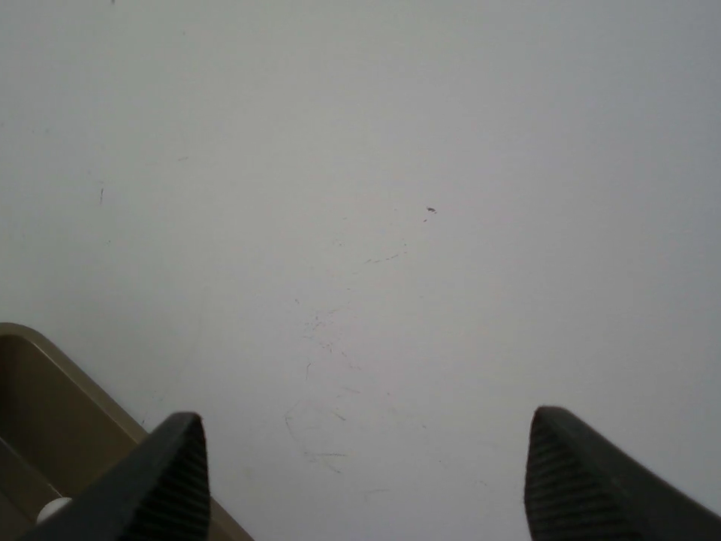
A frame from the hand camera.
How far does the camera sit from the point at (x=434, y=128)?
42.2 cm.
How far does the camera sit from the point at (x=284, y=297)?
49.1 cm.
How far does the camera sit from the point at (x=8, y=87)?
53.4 cm.
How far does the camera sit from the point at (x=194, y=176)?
49.3 cm.
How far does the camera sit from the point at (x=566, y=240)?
41.0 cm.
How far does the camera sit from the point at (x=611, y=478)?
9.0 cm.
